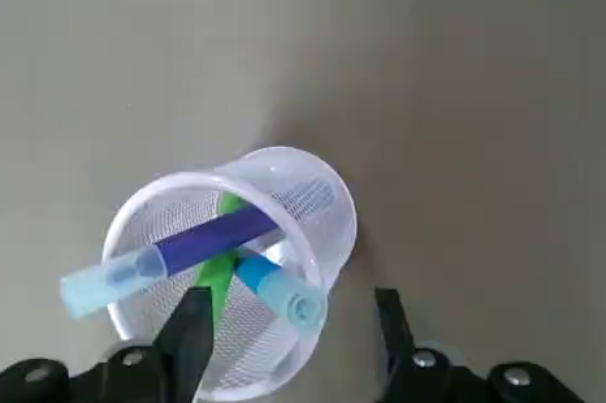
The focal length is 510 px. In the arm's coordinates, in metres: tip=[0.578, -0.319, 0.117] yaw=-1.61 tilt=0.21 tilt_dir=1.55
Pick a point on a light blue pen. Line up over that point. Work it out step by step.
Light blue pen: pixel (280, 291)
Going straight down, the gripper lands at: (312, 281)
Offset right in the picture ≈ -0.012 m
Offset up in the picture ≈ -0.004 m
Picture right, in the arm's axes = (cos(yaw), sin(yaw)) = (cos(-1.61), sin(-1.61)) = (-0.039, -0.999)
Picture up, in the arm's axes = (-sin(yaw), cos(yaw)) = (0.999, -0.039)
Move = offset right × picture right + offset up × picture up = -0.012 × (-0.039, -0.999) + (-0.004) × (0.999, -0.039) = (-0.004, 0.012) m
Goal = tip + move = (0.578, -0.319) + (-0.004, 0.012) = (0.574, -0.307) m
Length of the move = √((-0.004)² + 0.012²) = 0.013 m
Lined up before moving (within 0.02 m)? 0.013 < 0.02, so yes
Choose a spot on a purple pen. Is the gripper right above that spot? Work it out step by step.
Purple pen: pixel (184, 250)
Going straight down, the gripper lands at: (312, 281)
Offset right in the picture ≈ -0.057 m
Offset up in the picture ≈ 0.004 m
Picture right, in the arm's axes = (cos(yaw), sin(yaw)) = (cos(-1.61), sin(-1.61)) = (-0.039, -0.999)
Picture up, in the arm's axes = (-sin(yaw), cos(yaw)) = (0.999, -0.039)
Move = offset right × picture right + offset up × picture up = -0.057 × (-0.039, -0.999) + 0.004 × (0.999, -0.039) = (0.006, 0.057) m
Goal = tip + move = (0.578, -0.319) + (0.006, 0.057) = (0.584, -0.262) m
Length of the move = √(0.006² + 0.057²) = 0.057 m
Lined up (within 0.02 m)? 0.057 ≥ 0.02, so no
